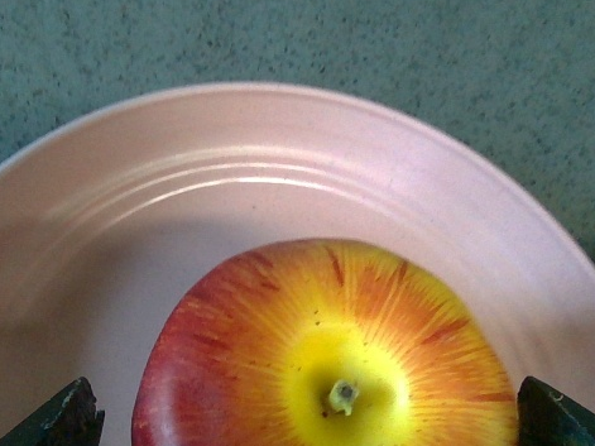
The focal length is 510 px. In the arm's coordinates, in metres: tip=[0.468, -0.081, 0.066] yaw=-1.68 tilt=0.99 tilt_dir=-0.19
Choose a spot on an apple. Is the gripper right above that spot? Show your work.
Apple: pixel (324, 409)
Spot straight below the gripper: (296, 385)
Offset right in the image ~ -0.001 m
Offset up in the image ~ -0.009 m
Image right, in the arm's axes = (cos(yaw), sin(yaw)) = (cos(-1.68), sin(-1.68)) = (-0.109, -0.994)
Image up, in the arm's axes = (-sin(yaw), cos(yaw)) = (0.994, -0.109)
Move = offset right * image right + offset up * image up = -0.001 * (-0.109, -0.994) + (-0.009) * (0.994, -0.109) = (-0.009, 0.002) m
Goal = tip + move = (0.468, -0.081) + (-0.009, 0.002) = (0.459, -0.079) m
Length of the move = sqrt((-0.009)**2 + 0.002**2) = 0.009 m
Lined up (within 0.02 m)? 0.009 < 0.02, so yes
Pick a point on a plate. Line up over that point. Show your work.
Plate: pixel (38, 247)
Spot straight below the gripper: (296, 385)
Offset right in the image ~ -0.064 m
Offset up in the image ~ 0.041 m
Image right, in the arm's axes = (cos(yaw), sin(yaw)) = (cos(-1.68), sin(-1.68)) = (-0.109, -0.994)
Image up, in the arm's axes = (-sin(yaw), cos(yaw)) = (0.994, -0.109)
Move = offset right * image right + offset up * image up = -0.064 * (-0.109, -0.994) + 0.041 * (0.994, -0.109) = (0.048, 0.059) m
Goal = tip + move = (0.468, -0.081) + (0.048, 0.059) = (0.516, -0.022) m
Length of the move = sqrt(0.048**2 + 0.059**2) = 0.076 m
Lined up before the move (within 0.02 m)? 0.076 >= 0.02, so no
